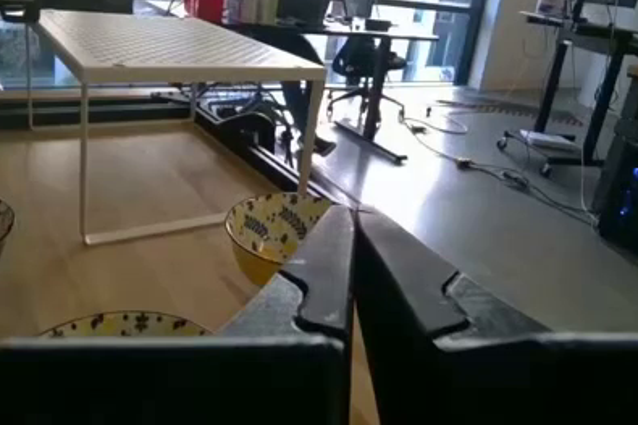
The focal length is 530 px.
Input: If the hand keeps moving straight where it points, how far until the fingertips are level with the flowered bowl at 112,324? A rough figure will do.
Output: It's 5 inches.
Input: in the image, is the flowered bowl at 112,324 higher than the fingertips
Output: No.
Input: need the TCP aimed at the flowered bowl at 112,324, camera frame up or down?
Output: Down, in its own frame.
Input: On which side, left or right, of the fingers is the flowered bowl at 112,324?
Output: That's left.
